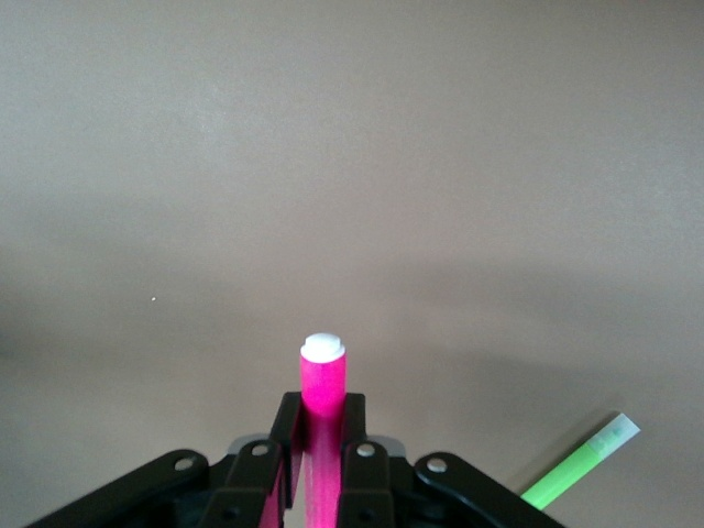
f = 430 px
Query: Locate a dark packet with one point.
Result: I don't see a dark packet.
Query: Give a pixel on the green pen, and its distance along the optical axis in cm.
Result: column 578, row 464, 31.1 cm
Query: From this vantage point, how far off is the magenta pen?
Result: approx. 14.0 cm
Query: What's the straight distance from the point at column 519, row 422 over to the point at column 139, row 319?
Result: approx. 30.4 cm
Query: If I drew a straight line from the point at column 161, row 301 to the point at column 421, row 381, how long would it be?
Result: approx. 20.9 cm
